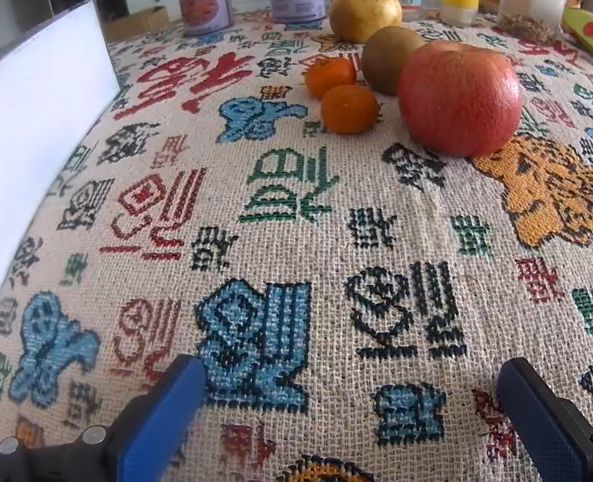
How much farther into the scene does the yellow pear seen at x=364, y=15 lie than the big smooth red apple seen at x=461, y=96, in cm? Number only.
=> 12
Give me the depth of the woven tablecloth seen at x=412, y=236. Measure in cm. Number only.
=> 14
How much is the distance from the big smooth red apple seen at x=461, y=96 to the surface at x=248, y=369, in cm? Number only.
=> 14
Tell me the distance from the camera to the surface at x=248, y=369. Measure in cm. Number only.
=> 11
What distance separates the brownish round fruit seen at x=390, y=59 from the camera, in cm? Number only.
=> 20
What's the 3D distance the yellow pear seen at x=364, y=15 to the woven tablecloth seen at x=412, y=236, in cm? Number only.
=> 23
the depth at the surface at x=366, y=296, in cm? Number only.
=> 13
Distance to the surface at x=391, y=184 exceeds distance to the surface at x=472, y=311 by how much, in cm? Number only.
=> 5
